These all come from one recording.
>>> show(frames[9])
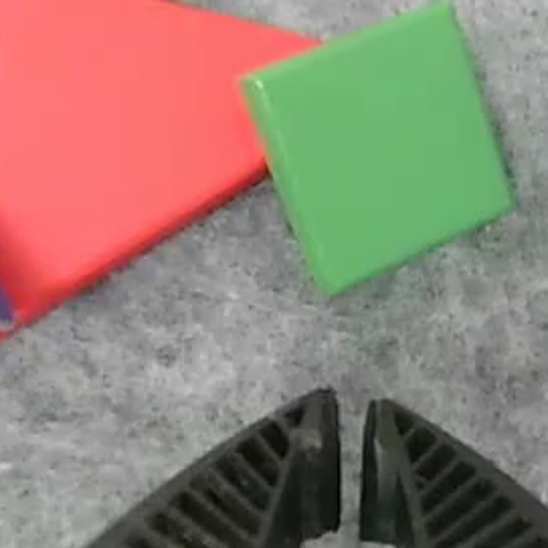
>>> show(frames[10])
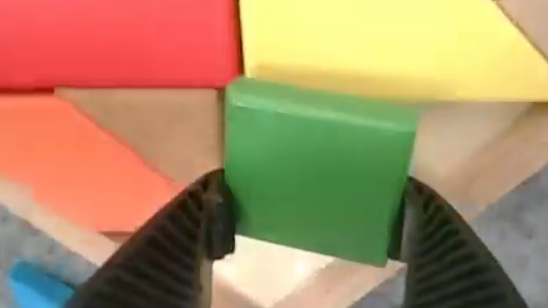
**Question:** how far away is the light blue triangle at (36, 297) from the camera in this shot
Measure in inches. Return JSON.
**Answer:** {"answer_in": 5.9}

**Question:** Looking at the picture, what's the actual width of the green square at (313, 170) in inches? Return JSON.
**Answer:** {"answer_in": 1.4}

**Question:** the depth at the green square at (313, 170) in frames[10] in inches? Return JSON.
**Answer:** {"answer_in": 4.5}

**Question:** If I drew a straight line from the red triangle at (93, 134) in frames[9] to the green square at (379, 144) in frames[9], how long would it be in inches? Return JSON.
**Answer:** {"answer_in": 1.7}

